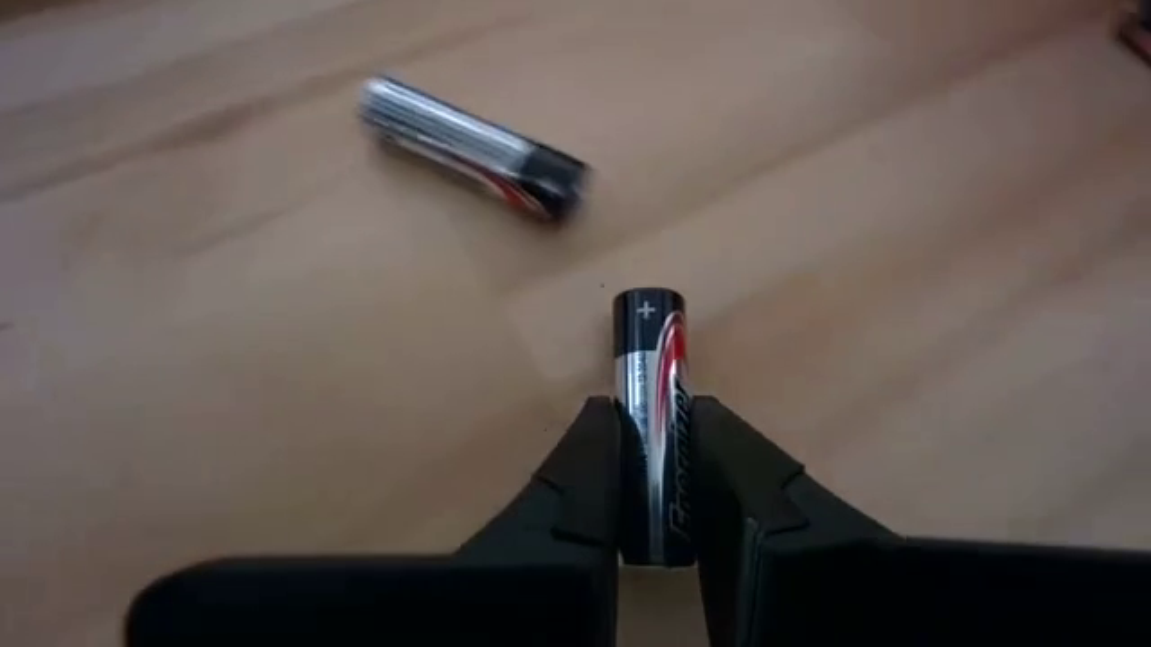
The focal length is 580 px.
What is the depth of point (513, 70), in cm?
13.3
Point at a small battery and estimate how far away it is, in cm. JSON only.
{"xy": [533, 177], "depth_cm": 11.2}
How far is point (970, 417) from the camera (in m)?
0.114
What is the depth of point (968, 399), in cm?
11.6
